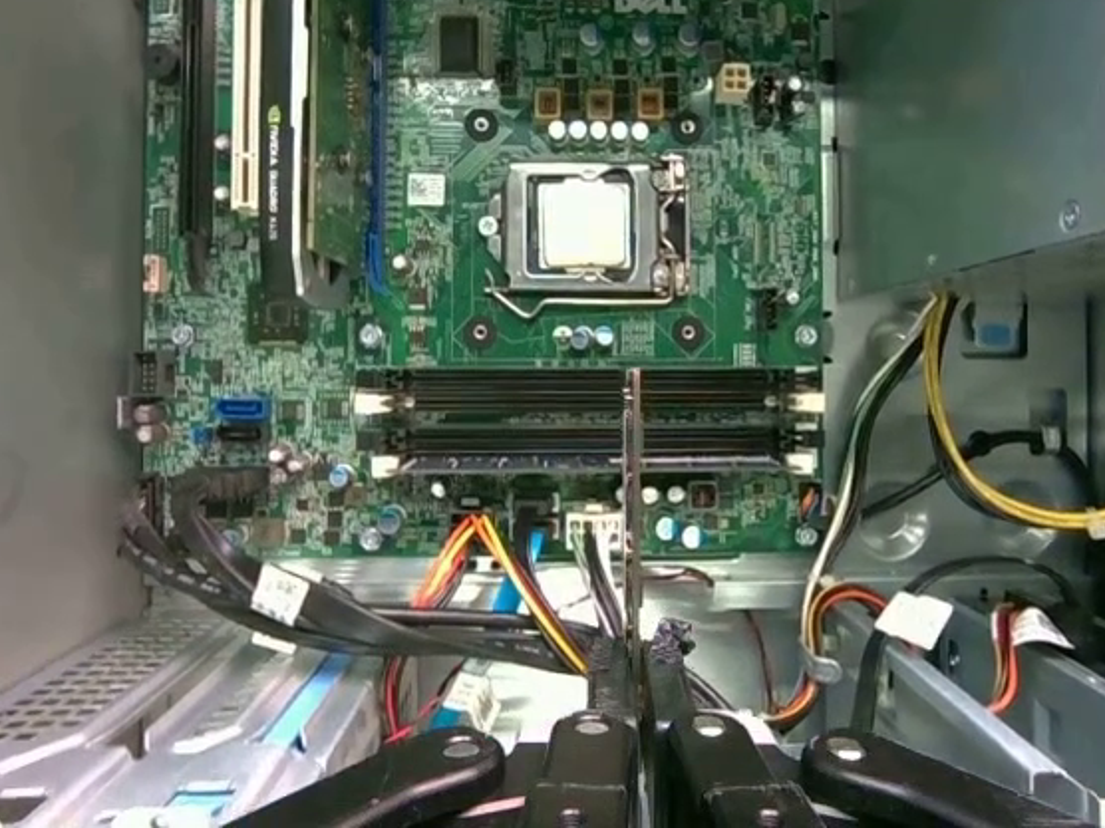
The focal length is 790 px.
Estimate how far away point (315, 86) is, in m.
0.21
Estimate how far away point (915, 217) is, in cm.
23.5
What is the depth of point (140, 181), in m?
0.28
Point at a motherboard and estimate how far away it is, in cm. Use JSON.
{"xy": [483, 128], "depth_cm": 28.5}
